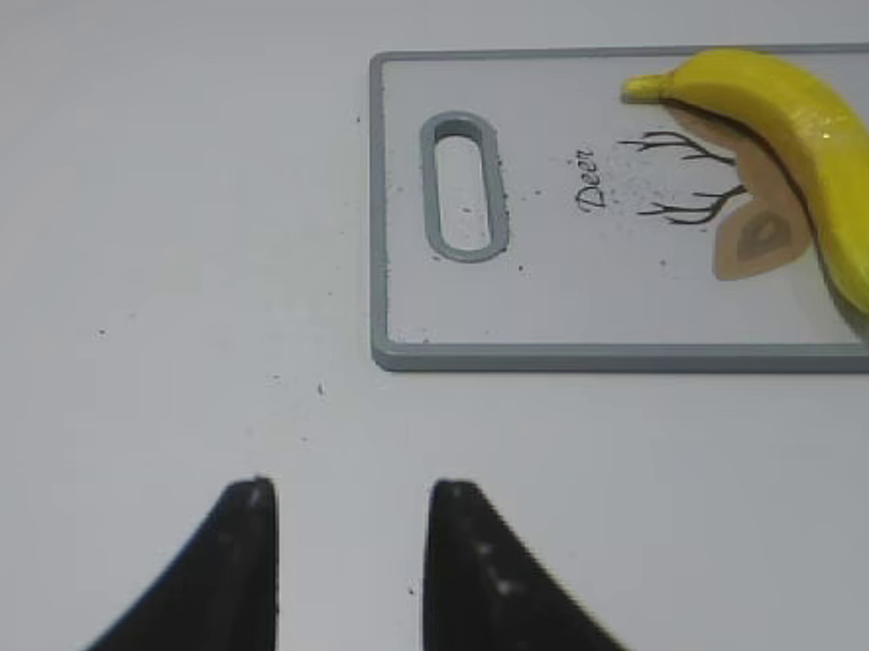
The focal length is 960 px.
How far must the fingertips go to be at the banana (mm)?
414
